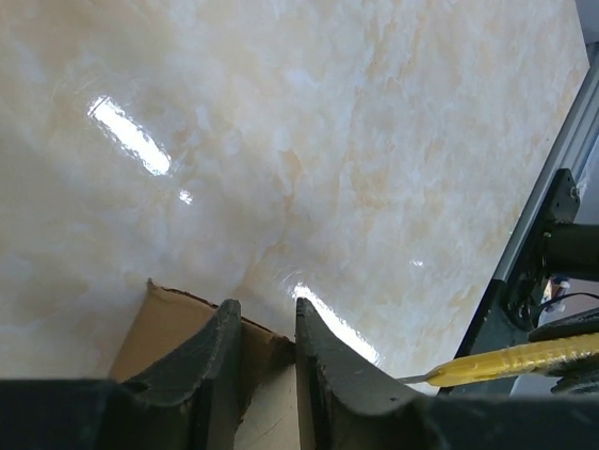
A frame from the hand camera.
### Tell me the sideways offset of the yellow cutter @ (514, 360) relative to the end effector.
right 96 millimetres

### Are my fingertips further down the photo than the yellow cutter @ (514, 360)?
no

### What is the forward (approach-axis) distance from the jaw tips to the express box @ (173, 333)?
17 millimetres

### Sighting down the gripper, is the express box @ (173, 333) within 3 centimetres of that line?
no

